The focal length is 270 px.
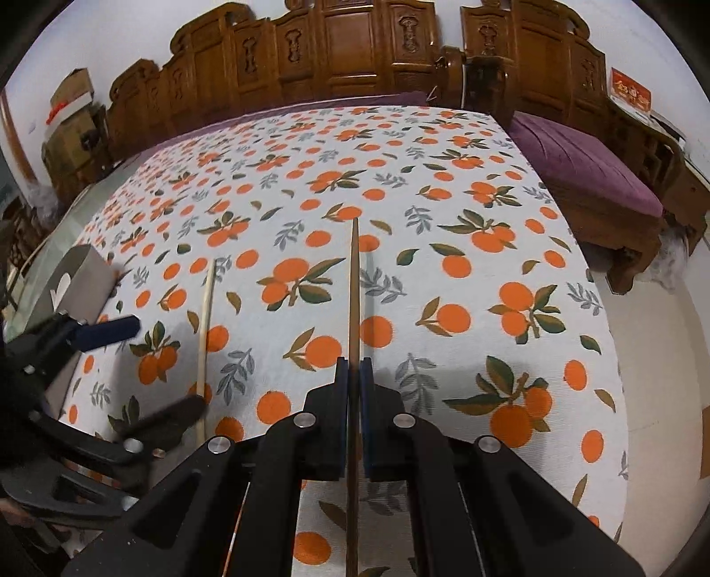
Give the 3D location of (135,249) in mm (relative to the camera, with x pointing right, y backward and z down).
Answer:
(-275, -260, -64)

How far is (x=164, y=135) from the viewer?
1.102 meters

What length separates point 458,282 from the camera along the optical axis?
17.9 cm

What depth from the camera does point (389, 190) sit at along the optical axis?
25.0 centimetres

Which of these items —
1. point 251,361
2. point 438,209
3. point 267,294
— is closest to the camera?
point 251,361

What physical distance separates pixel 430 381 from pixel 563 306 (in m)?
0.118

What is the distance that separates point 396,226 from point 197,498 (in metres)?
0.217

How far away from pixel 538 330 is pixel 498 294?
0.122 ft

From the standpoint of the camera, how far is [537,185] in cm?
24.6

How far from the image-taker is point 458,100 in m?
0.443

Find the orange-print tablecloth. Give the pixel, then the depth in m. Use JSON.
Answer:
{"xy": [443, 213], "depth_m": 0.223}

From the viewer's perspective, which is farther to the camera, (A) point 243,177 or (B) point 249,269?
(A) point 243,177

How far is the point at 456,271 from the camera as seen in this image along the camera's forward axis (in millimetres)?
184

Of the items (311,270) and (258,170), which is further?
(258,170)

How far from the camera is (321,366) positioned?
0.509 feet

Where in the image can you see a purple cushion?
[585,164]

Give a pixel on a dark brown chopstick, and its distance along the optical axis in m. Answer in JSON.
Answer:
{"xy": [353, 293], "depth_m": 0.153}

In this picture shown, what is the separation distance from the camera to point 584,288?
0.161 metres

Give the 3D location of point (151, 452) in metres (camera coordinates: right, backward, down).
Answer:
(-0.087, -0.080, 0.066)

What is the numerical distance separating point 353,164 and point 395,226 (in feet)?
0.410
